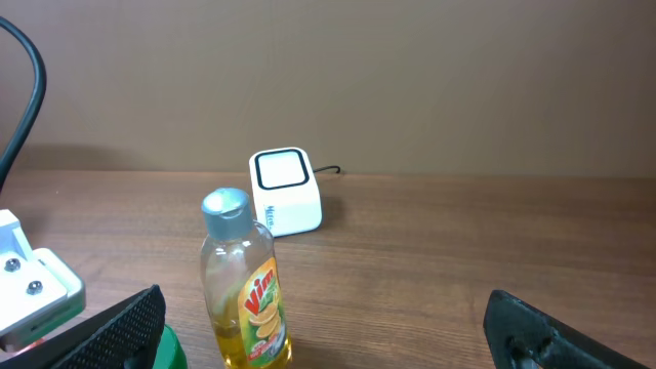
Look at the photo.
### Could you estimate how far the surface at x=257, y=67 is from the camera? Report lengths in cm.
I'd estimate 58.6 cm.

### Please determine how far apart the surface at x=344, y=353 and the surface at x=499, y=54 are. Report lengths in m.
About 0.477 m apart.

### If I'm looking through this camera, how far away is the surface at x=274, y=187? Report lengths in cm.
Its depth is about 46.4 cm.

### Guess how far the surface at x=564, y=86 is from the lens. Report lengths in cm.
Roughly 50.7 cm.

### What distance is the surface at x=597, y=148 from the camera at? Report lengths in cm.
About 53.8 cm.

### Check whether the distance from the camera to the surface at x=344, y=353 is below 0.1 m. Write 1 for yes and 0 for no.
0

